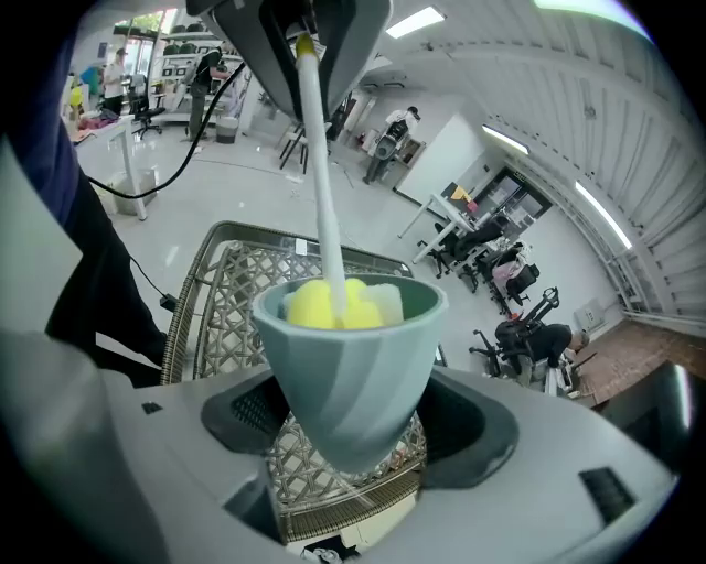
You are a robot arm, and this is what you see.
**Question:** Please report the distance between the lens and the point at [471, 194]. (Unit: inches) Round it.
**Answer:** 151 inches.

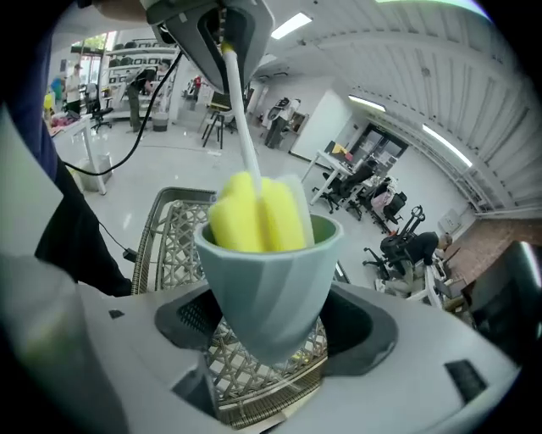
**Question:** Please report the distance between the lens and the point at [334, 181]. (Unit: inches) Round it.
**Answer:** 79 inches.

